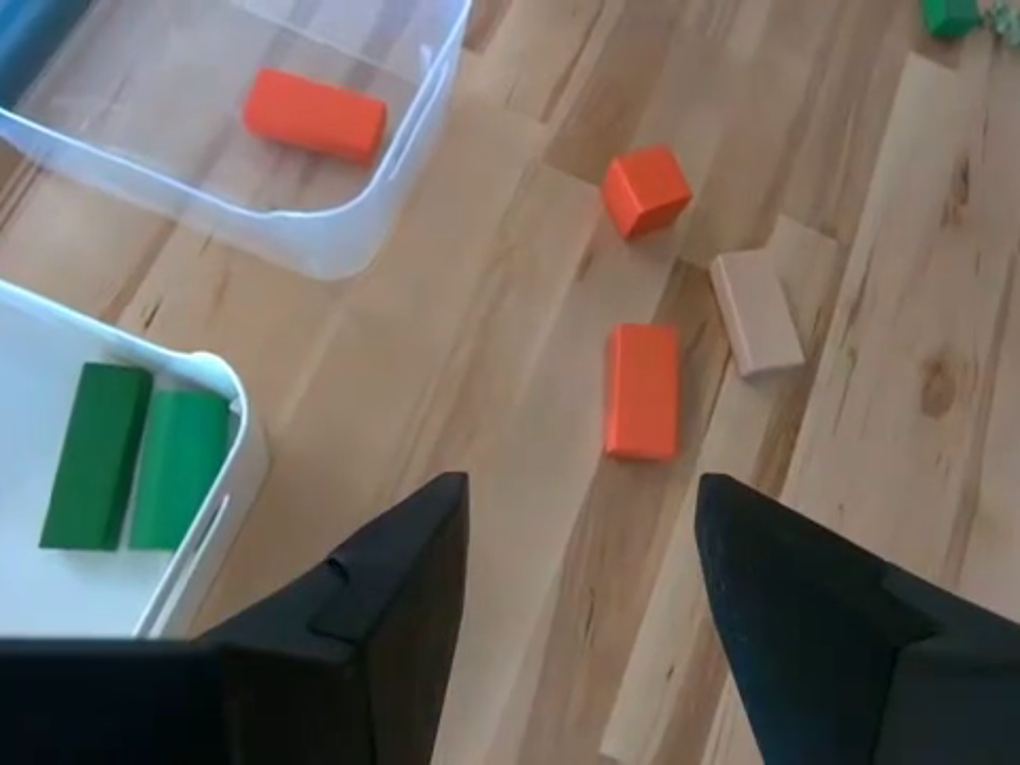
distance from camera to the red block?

around 31.5 cm

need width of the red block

around 3.2 cm

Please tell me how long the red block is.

around 6.3 cm

